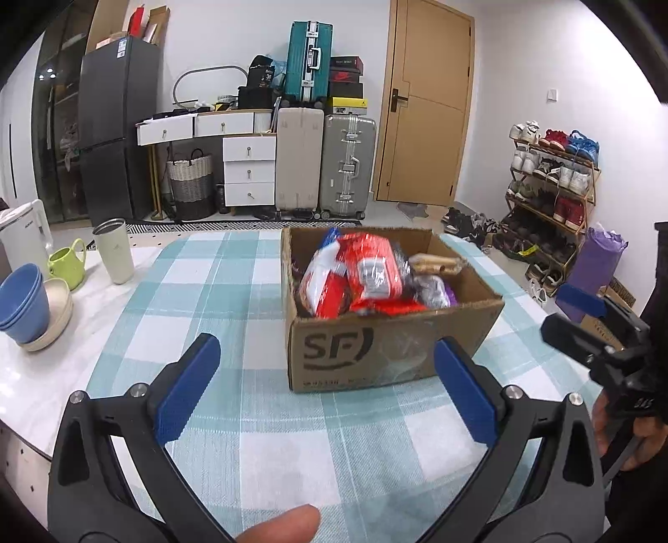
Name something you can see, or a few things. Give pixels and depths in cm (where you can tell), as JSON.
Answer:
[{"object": "white tumbler", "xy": [114, 250], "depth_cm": 41.4}, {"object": "checked tablecloth", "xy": [250, 438], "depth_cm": 18.1}, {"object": "white kettle", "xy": [25, 233]}, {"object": "green mug", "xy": [69, 262]}, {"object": "shoe rack", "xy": [547, 192]}, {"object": "open cardboard box", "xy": [375, 346], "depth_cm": 19.7}]

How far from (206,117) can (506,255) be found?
1886mm

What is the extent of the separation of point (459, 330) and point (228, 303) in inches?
11.38

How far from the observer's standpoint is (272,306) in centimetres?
34.2

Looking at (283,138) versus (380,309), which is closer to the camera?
(380,309)

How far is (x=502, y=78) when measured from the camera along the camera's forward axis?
1519 mm

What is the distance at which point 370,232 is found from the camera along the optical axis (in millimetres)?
315

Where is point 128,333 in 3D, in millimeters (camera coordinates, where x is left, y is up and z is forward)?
(262, -96, 253)

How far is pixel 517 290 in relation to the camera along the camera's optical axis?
414mm

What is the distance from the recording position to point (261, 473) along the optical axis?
153 millimetres

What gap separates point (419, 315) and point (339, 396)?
118mm

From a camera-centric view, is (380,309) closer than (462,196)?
Yes

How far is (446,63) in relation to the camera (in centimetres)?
176.8

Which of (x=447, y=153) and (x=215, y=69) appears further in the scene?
(x=447, y=153)

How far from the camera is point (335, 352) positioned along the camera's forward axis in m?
0.193

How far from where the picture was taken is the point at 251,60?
1.501 meters

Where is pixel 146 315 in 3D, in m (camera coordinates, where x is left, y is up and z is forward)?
(0.252, -0.077, 0.288)

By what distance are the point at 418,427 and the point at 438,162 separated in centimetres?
261.7
